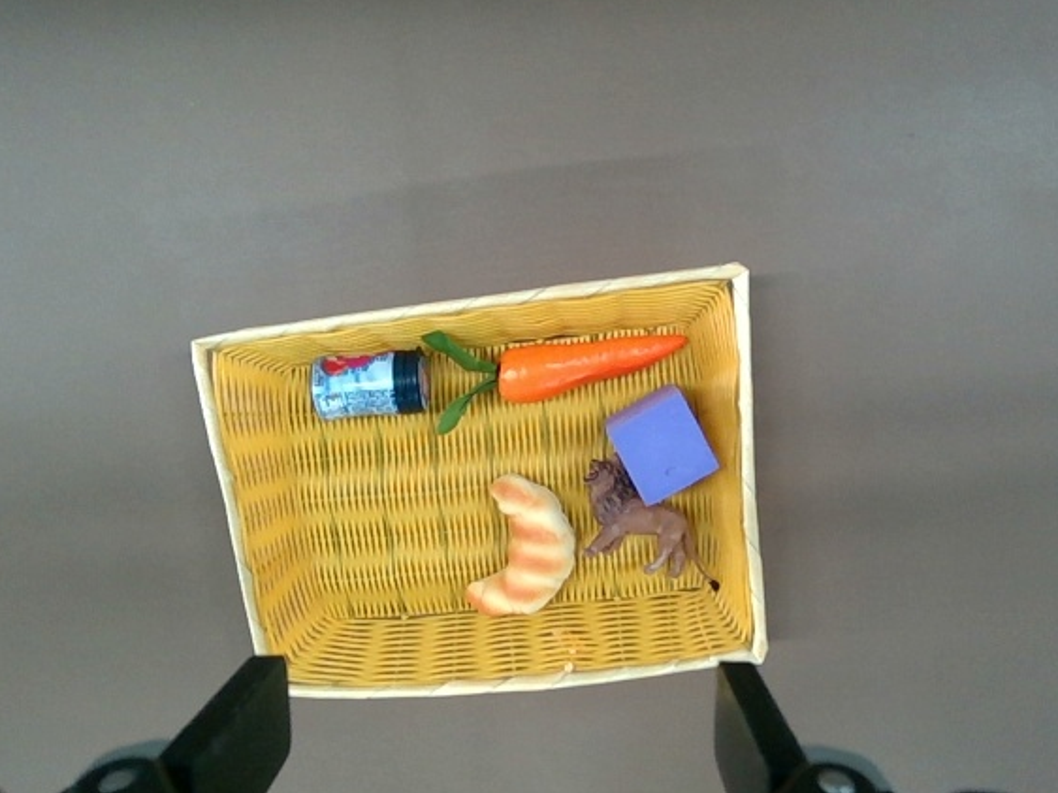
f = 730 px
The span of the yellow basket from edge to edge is thirty-nine centimetres.
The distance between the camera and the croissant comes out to fifty-six centimetres.
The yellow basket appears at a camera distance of fifty-nine centimetres.
